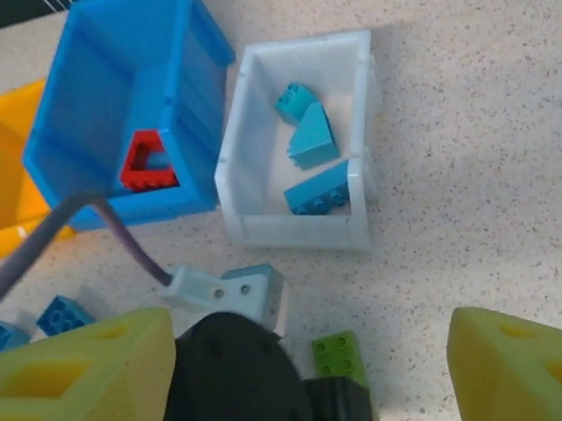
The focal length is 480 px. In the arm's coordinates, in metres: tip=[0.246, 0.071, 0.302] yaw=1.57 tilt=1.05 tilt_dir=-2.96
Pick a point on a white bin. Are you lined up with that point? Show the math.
White bin: pixel (334, 64)
Where the gripper would land if lowered straight down: (439, 417)
Gap right in the picture ≈ -0.047 m
Gap up in the picture ≈ 0.285 m
Picture right, in the arm's axes = (cos(yaw), sin(yaw)) = (cos(1.57), sin(1.57)) = (0.001, 1.000)
Picture up, in the arm's axes = (-sin(yaw), cos(yaw)) = (-1.000, 0.001)
Move = gap right × picture right + gap up × picture up = -0.047 × (0.001, 1.000) + 0.285 × (-1.000, 0.001) = (-0.285, -0.047) m
Target = tip + move = (0.246, 0.071) + (-0.285, -0.047) = (-0.039, 0.024) m
Length of the move = √((-0.285)² + (-0.047)²) = 0.289 m
Lined up (within 0.02 m)? 0.289 ≥ 0.02, so no
